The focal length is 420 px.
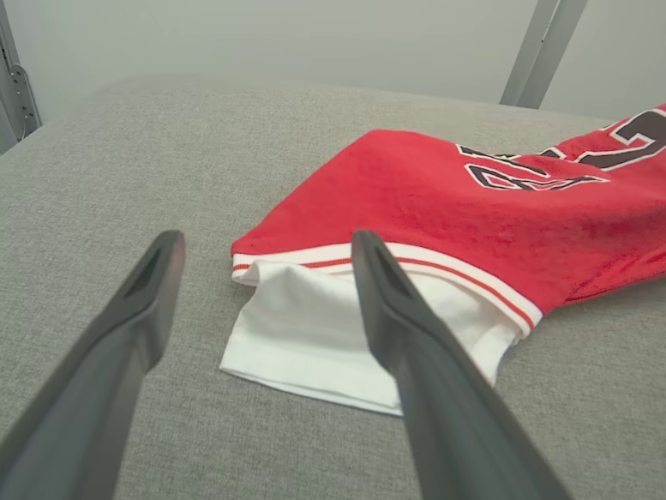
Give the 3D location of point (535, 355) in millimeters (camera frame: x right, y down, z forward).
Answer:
(101, 53, 238)

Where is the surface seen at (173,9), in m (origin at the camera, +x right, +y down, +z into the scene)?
(-0.287, -0.442, 0.700)

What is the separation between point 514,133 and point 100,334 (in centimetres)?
43.3

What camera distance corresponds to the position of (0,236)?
0.236 m

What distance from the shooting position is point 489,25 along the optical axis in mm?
739

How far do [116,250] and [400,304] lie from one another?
0.693 ft

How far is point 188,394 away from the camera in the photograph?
19.3 cm

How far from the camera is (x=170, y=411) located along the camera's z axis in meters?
0.188

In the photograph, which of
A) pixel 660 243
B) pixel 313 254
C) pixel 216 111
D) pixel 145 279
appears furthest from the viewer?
pixel 216 111

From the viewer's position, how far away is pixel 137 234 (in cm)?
25.1

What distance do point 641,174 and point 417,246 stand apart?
14.6 cm

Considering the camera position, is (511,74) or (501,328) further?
(511,74)

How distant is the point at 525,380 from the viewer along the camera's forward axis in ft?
0.745

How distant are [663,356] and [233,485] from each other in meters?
0.228

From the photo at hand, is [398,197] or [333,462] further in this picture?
[398,197]

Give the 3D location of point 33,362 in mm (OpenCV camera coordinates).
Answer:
(-147, 57, 187)

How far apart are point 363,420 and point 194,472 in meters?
0.079

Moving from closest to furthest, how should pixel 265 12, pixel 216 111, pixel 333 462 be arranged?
pixel 333 462 < pixel 216 111 < pixel 265 12

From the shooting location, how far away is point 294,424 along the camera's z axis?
0.195 m

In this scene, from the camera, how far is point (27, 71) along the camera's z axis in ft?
2.507

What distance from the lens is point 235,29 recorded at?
72.8 centimetres

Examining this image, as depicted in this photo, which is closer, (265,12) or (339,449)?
(339,449)

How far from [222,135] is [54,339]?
0.220 meters
